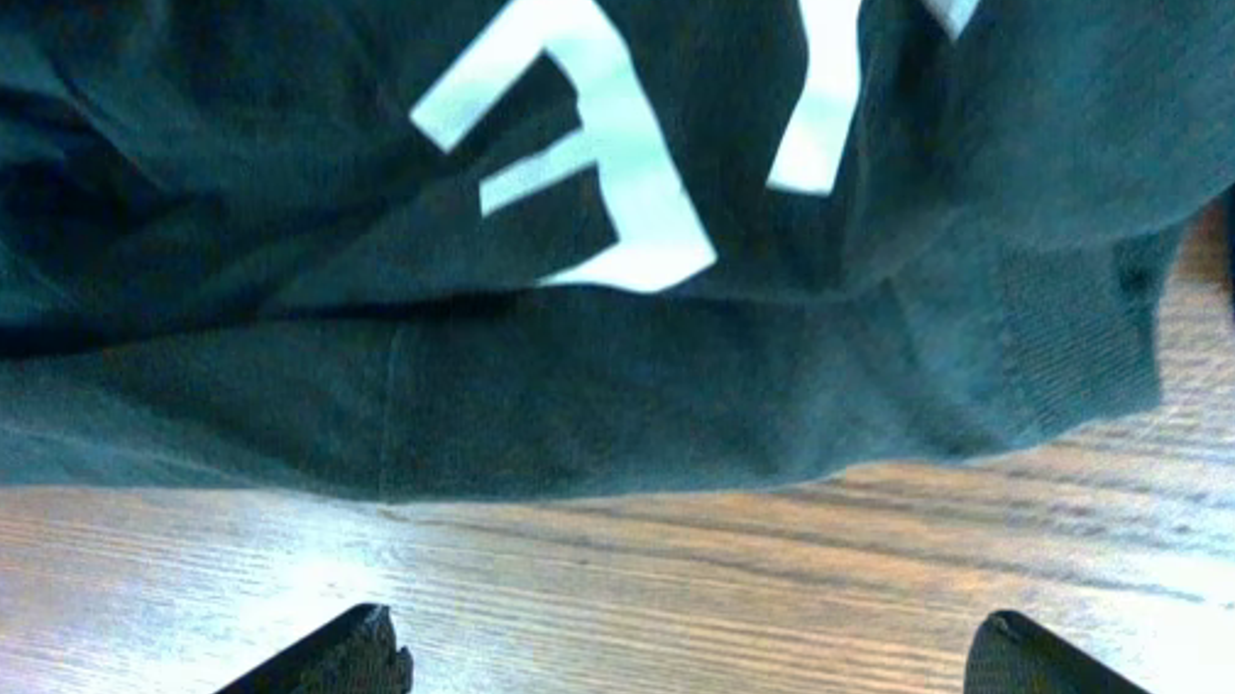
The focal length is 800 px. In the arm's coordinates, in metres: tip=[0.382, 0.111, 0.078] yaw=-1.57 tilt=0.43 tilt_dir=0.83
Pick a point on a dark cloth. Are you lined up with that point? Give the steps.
Dark cloth: pixel (240, 311)
Where the gripper would land: (794, 489)
Offset right in the image ≈ -0.130 m
Offset up in the image ≈ 0.032 m
Image right, in the arm's axes = (cos(yaw), sin(yaw)) = (cos(-1.57), sin(-1.57)) = (0.001, -1.000)
Image up, in the arm's axes = (-sin(yaw), cos(yaw)) = (1.000, 0.001)
Move = offset right · image right + offset up · image up = -0.130 · (0.001, -1.000) + 0.032 · (1.000, 0.001) = (0.032, 0.130) m
Target = tip + move = (0.382, 0.111) + (0.032, 0.130) = (0.414, 0.241) m
Length of the move = √(0.032² + 0.130²) = 0.134 m
Lined up (within 0.02 m)? 0.134 ≥ 0.02, so no
